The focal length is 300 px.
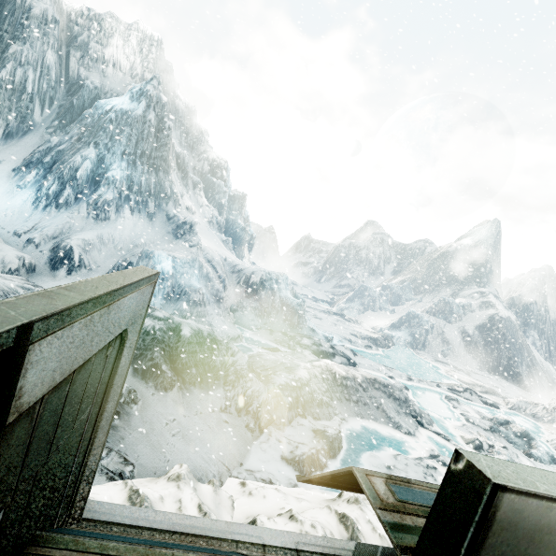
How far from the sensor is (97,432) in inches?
79.3

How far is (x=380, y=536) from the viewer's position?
287 inches

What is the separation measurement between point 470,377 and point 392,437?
96.7ft

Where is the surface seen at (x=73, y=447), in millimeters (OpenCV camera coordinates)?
(-1137, 942, 1662)

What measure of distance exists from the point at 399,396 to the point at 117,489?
651 inches

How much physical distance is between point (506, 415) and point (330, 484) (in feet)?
110

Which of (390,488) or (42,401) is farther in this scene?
(390,488)

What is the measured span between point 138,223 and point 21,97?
15154 millimetres

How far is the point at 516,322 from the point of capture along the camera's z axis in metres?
55.8

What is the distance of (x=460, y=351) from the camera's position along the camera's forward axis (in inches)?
1931

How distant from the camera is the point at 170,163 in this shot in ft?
101

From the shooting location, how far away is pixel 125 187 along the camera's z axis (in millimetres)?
26064

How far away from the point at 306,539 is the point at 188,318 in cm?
1779

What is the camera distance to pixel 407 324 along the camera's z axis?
5184 cm

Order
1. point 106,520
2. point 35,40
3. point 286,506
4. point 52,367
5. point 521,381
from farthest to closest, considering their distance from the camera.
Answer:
point 521,381 → point 35,40 → point 286,506 → point 106,520 → point 52,367

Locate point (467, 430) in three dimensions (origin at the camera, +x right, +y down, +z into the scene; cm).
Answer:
(1225, 984, 1908)

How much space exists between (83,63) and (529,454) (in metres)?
51.2

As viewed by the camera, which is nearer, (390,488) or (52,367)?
(52,367)

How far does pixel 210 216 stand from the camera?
128ft

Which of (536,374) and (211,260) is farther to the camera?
(536,374)

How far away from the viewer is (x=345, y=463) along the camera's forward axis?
11.9m

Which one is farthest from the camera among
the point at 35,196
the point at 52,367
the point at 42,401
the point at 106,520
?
the point at 35,196

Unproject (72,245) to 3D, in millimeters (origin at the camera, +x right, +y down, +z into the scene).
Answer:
(-13609, -2150, 19954)
